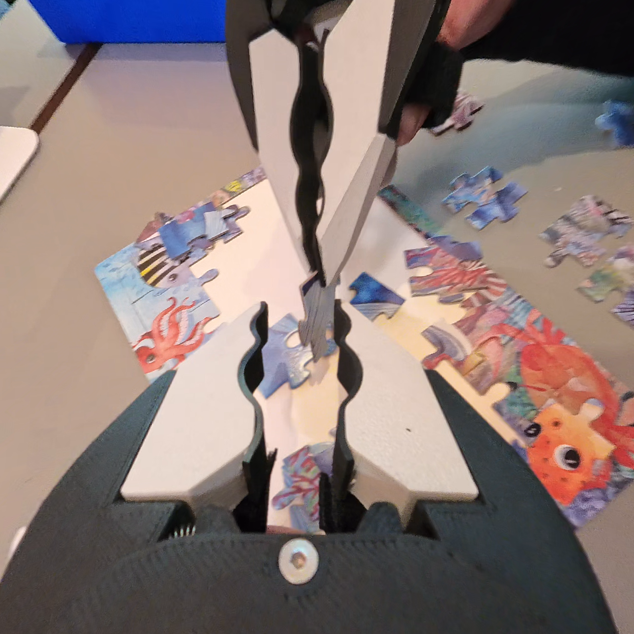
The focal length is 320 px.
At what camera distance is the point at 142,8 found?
325 mm

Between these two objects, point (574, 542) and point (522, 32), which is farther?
point (522, 32)

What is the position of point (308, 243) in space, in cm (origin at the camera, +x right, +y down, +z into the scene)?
(-0.4, -3.3, 14.9)

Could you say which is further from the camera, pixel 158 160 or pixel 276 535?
pixel 158 160

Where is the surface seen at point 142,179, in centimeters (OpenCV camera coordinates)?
(-14.8, -11.6, 27.3)

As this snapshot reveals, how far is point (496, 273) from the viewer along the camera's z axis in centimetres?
21.1

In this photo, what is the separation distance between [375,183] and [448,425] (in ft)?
0.324

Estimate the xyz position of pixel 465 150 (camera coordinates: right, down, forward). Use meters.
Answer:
(0.110, -0.123, 0.255)

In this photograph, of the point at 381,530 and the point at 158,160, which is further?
the point at 158,160

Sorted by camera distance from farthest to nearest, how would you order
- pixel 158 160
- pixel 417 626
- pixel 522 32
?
pixel 158 160
pixel 522 32
pixel 417 626

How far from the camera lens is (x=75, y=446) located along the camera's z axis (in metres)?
0.183

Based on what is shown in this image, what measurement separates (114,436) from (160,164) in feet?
0.905

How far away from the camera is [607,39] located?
0.203 metres

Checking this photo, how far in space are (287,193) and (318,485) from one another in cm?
14.7

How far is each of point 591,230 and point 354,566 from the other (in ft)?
0.844

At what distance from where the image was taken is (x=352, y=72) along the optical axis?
0.121 meters

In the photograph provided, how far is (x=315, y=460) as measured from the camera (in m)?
0.171

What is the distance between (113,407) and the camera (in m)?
0.192

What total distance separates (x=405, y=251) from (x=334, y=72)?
0.121 m

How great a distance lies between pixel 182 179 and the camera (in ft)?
0.883

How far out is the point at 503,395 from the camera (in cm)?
18.0

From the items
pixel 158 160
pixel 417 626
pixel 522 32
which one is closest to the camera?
pixel 417 626

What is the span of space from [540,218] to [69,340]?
33.0 cm
